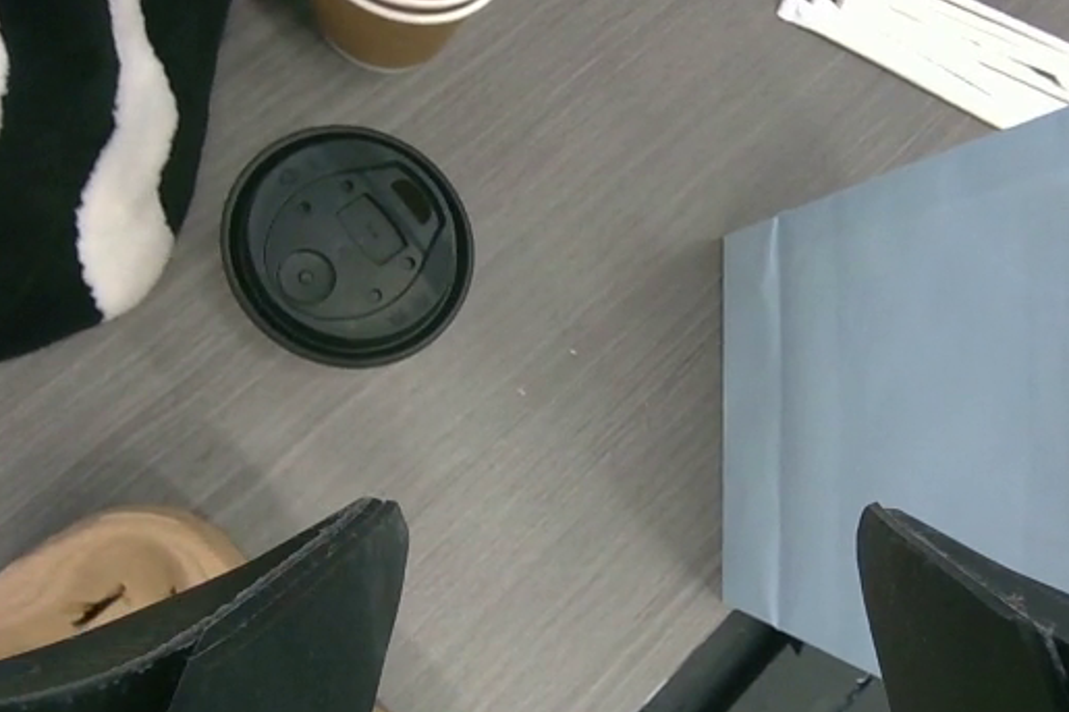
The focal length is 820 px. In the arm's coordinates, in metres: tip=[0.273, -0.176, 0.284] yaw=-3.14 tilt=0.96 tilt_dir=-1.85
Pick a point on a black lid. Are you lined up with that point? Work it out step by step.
Black lid: at (347, 250)
Going straight down, the gripper lands at: (427, 464)
Gap right in the image: about -0.042 m
Gap up in the image: about 0.080 m
Image right, in the arm's axes = (cos(yaw), sin(yaw)) = (cos(-3.14), sin(-3.14)) = (-1.000, -0.002)
Image up, in the arm's axes = (-sin(yaw), cos(yaw)) = (0.002, -1.000)
Move = gap right * image right + gap up * image up = -0.042 * (-1.000, -0.002) + 0.080 * (0.002, -1.000) = (0.042, -0.080) m
Goal = tip + move = (0.273, -0.176) + (0.042, -0.080) = (0.315, -0.256) m
Length of the move = sqrt(0.042^2 + (-0.080)^2) = 0.090 m
Lined up (within 0.02 m)? 0.090 >= 0.02, so no
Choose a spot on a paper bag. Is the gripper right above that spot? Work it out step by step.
Paper bag: at (957, 333)
Going straight down, the gripper lands at: (427, 464)
Gap right in the image: about 0.167 m
Gap up in the image: about 0.053 m
Image right, in the arm's axes = (cos(yaw), sin(yaw)) = (cos(-3.14), sin(-3.14)) = (-1.000, -0.002)
Image up, in the arm's axes = (-sin(yaw), cos(yaw)) = (0.002, -1.000)
Move = gap right * image right + gap up * image up = 0.167 * (-1.000, -0.002) + 0.053 * (0.002, -1.000) = (-0.167, -0.053) m
Goal = tip + move = (0.273, -0.176) + (-0.167, -0.053) = (0.106, -0.229) m
Length of the move = sqrt((-0.167)^2 + (-0.053)^2) = 0.175 m
Lined up (within 0.02 m)? 0.175 >= 0.02, so no
